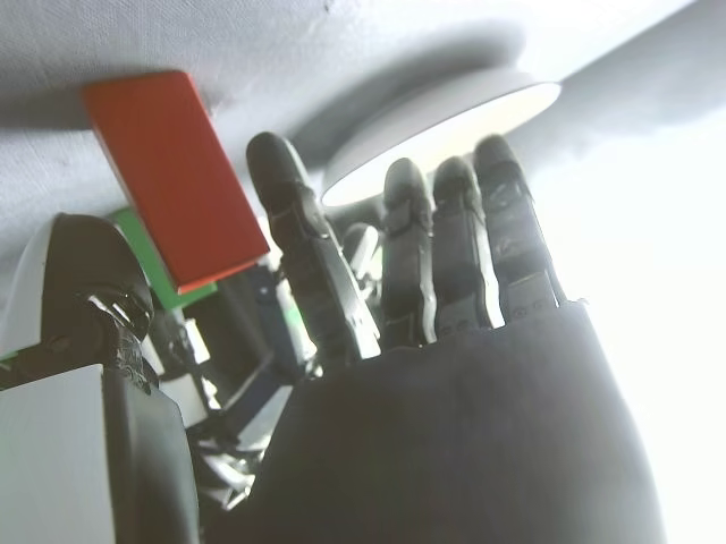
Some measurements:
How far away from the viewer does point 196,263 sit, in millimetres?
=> Depth: 101 millimetres.
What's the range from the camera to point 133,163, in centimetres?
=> Its depth is about 9.6 centimetres.
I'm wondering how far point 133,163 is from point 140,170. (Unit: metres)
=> Straight line: 0.002 metres.
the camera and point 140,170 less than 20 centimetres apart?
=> Yes
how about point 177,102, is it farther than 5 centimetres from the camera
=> Yes
